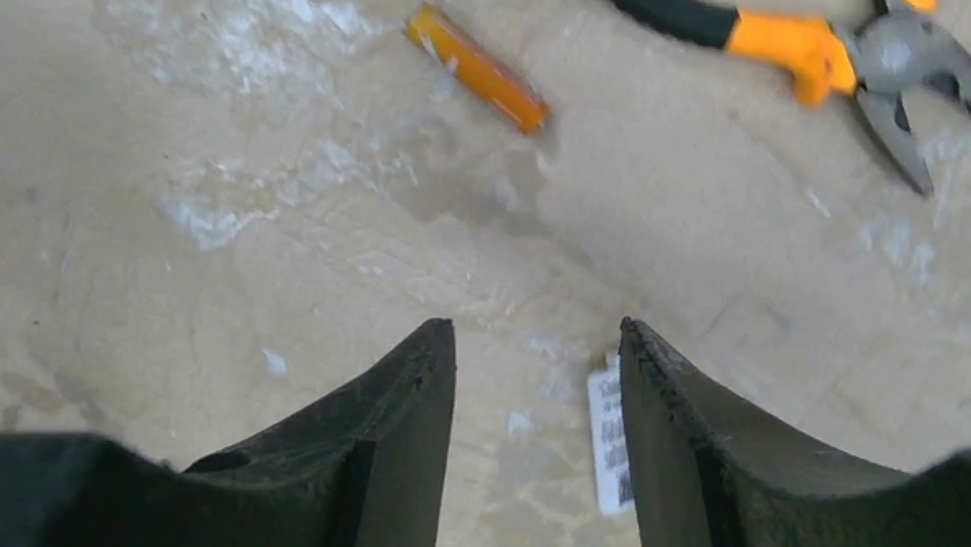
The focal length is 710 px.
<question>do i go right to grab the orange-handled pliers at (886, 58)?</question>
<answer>yes</answer>
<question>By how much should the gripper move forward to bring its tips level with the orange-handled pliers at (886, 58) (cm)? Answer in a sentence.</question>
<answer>Along the tool axis, the orange-handled pliers at (886, 58) sits beyond the tool tip by 7.2 cm.</answer>
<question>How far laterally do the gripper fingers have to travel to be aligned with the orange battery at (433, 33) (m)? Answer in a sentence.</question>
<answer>Laterally, the orange battery at (433, 33) lies away from the gripper tips by 0.026 m to the left.</answer>
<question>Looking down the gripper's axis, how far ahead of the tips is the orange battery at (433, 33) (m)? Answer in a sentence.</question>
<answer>The forward distance from the fingertips along the approach axis to the orange battery at (433, 33) is 0.072 m.</answer>
